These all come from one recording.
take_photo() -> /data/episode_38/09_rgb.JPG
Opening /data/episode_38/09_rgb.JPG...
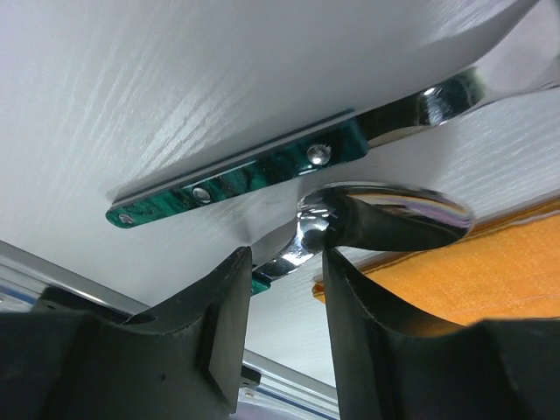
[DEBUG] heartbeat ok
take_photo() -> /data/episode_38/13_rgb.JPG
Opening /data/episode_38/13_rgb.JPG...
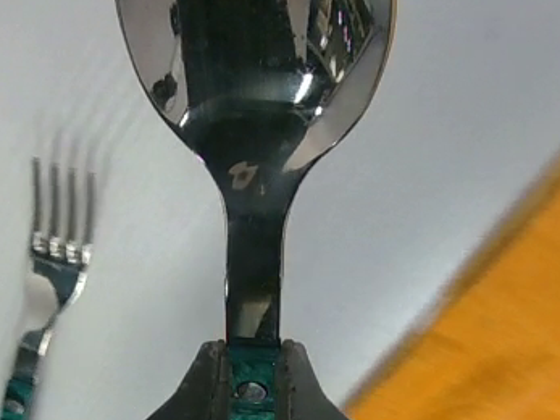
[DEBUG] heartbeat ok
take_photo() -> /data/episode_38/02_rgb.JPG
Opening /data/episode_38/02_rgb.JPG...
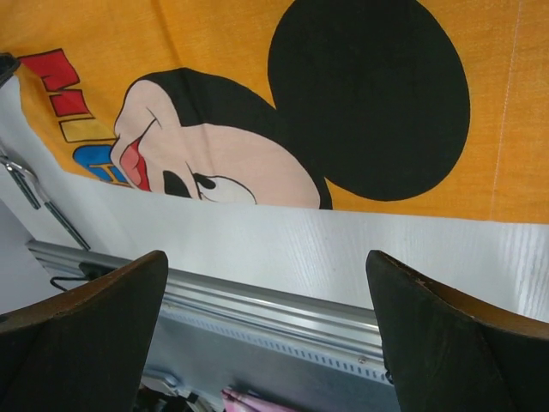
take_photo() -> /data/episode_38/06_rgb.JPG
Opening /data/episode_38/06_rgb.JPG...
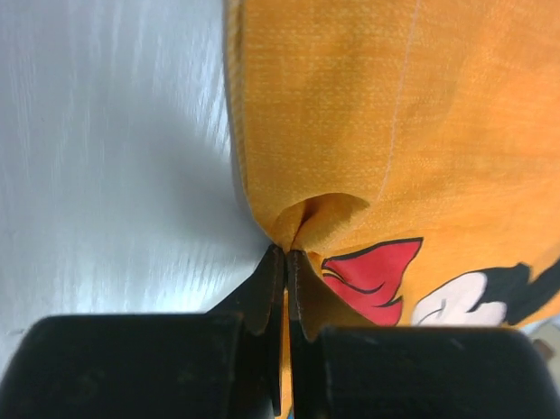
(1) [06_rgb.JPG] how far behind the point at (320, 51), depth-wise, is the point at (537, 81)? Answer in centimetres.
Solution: 6.0 centimeters.
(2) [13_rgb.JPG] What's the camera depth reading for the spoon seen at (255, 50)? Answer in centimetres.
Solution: 10.9 centimeters.
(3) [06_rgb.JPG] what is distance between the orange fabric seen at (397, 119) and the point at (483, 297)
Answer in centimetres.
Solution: 23.3 centimeters.
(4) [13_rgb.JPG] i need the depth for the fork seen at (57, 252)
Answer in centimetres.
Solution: 24.4 centimeters.
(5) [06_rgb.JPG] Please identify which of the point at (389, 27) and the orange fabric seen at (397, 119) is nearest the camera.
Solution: The point at (389, 27).
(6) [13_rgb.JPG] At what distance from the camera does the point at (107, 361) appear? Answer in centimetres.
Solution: 25.6 centimeters.
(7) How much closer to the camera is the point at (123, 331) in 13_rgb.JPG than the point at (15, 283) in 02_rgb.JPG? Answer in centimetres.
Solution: 52.7 centimeters.
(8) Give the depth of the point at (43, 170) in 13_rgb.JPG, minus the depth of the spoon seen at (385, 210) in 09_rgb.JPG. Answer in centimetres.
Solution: 12.3 centimeters.
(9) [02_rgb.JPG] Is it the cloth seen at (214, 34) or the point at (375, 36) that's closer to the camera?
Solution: The point at (375, 36).
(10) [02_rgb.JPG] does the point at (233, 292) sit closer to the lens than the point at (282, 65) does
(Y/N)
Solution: N.
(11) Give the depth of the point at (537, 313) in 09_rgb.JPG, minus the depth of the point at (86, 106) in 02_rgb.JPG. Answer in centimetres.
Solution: -21.4 centimeters.
